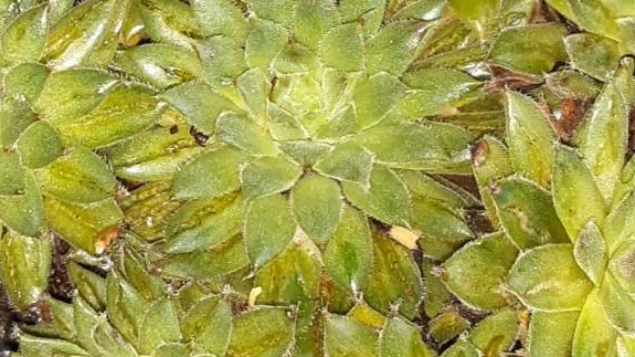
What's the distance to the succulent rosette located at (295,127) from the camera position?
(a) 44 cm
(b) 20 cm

(b)

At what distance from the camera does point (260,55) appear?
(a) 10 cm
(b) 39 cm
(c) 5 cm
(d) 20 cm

(d)

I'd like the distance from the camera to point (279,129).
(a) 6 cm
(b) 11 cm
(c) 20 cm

(c)

